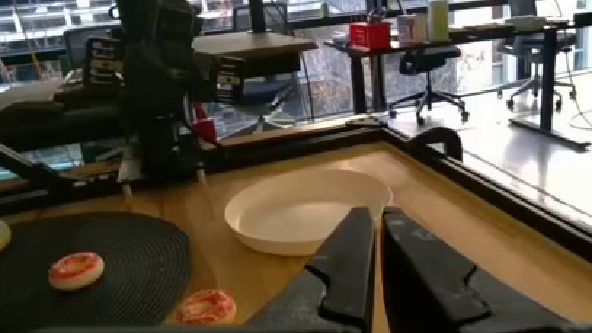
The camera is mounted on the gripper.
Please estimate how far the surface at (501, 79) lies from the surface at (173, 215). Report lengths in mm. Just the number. 3624
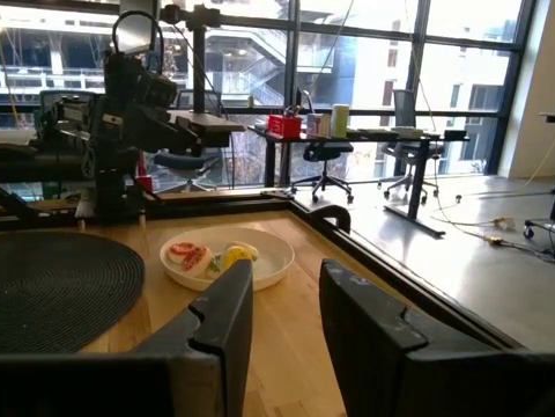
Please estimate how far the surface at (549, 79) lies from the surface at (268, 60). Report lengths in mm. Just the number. 3241
